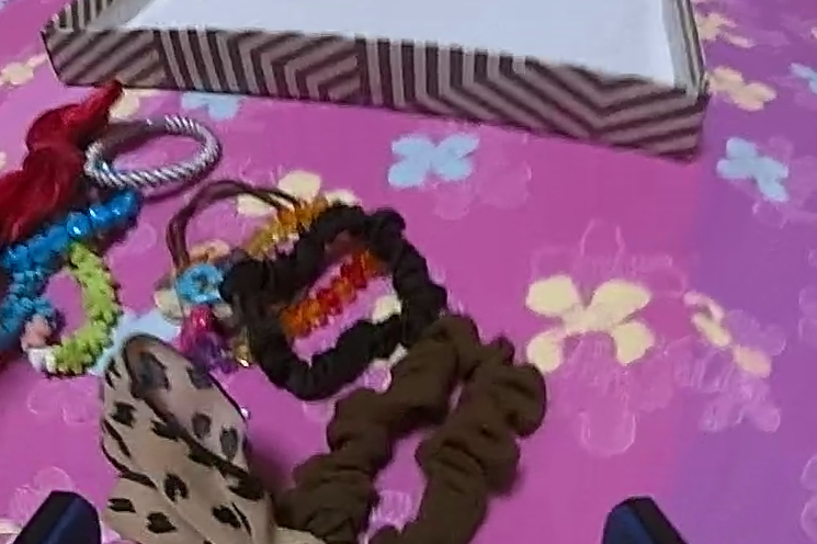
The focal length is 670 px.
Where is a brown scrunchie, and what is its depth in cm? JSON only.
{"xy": [469, 457], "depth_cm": 16.4}
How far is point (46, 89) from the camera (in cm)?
34.3
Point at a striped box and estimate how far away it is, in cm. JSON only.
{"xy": [444, 81], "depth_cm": 26.6}
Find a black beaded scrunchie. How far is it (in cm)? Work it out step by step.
Position in the image: (256, 290)
Endpoints: (249, 350), (416, 251)
Size in pixels = √((416 - 249)² + (350 - 251)²) = 194 px
True size ≈ 6.3 cm
Depth = focal length × true size / size in pixels = 670 × 6.3 / 194 = 21.8 cm
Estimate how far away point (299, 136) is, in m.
0.284
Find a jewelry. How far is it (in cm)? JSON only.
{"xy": [170, 176], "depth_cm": 26.1}
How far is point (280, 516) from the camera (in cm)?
16.3
